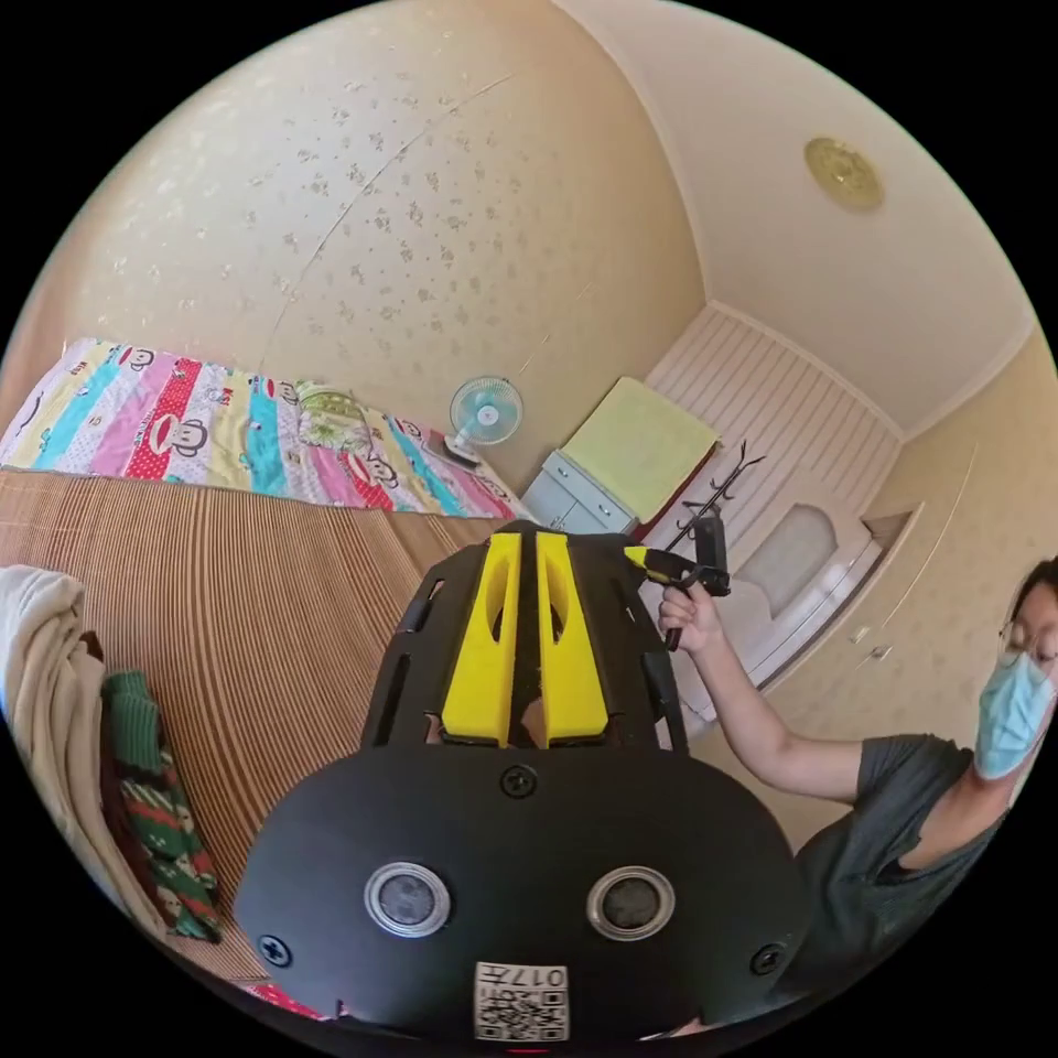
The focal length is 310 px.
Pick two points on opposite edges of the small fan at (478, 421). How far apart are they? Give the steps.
Real size: about 32.2 cm
Edge pixels: (451, 406), (508, 438)
Size in pixels = sqrt((508 - 451)^2 + (438 - 406)^2) = 65 px
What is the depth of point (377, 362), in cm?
115.4
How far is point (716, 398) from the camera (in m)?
2.146
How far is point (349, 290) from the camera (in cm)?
85.3
